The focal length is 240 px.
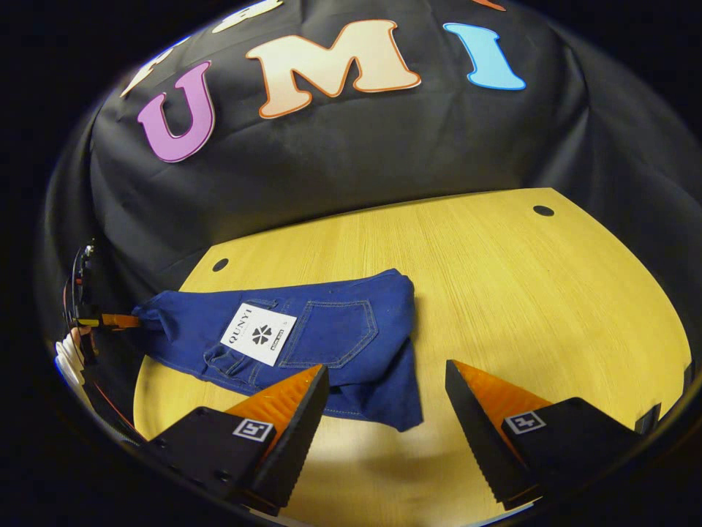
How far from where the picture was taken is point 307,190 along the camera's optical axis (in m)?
0.556

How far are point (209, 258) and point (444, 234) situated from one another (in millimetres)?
692

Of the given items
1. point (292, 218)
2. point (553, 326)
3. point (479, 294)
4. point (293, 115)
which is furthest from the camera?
point (292, 218)

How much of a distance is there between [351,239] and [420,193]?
0.750 feet

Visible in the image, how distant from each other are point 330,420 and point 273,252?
1.481ft

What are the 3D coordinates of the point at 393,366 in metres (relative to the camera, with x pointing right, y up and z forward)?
(0.045, -0.132, 0.239)

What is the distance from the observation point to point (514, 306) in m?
0.266

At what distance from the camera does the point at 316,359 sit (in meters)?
0.248

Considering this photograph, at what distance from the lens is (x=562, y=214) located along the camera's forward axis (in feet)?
1.242

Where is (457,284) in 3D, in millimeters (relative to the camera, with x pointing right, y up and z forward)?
(163, -36, 333)

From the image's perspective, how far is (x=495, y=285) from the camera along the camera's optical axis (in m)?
0.306

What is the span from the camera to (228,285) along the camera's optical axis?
20.12 inches

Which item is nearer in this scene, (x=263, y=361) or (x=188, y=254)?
(x=263, y=361)

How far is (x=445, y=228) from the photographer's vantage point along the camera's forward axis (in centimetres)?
45.1

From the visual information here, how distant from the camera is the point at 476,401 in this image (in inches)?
3.26

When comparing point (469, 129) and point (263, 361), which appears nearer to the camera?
point (263, 361)

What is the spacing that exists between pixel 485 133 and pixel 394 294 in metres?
0.488
